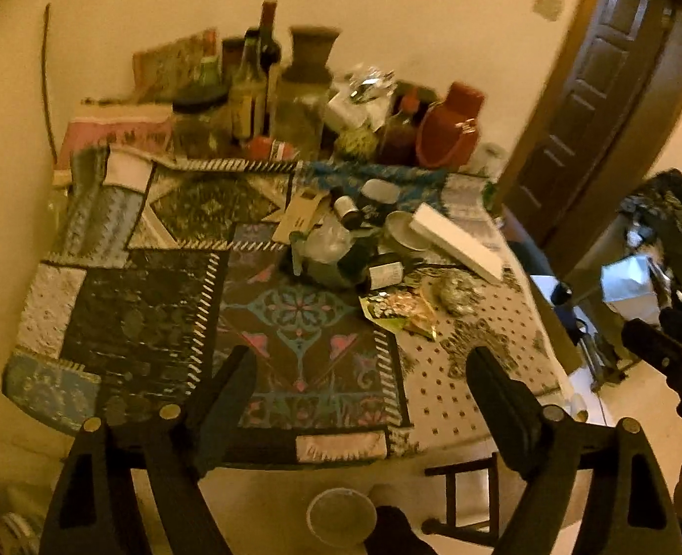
Checking: how far is the crumpled foil ball located at column 452, row 290 from my camera right now in centimeters?
36 centimeters

the long white box located at column 457, row 243 further from lens than the round container located at column 343, row 518
Nope

Estimate the camera's range to the patchwork cloth located at column 128, row 312. I need it in centimeters.
29 centimeters

Quick sanity check: pixel column 438, row 30 more than 100 centimeters out from the camera?
Nope

Could you estimate how far the red thermos located at column 452, row 126 is from the camera in centimeters?
42 centimeters

Camera-to-yellow-green snack wrapper located at column 400, row 310 range in centimeters?
34 centimeters

Could you estimate how far pixel column 137, row 286 is from the camera in centimeters?
31 centimeters

Give the depth of pixel column 262, row 148 relative to the camera. I need it in centimeters.
43 centimeters

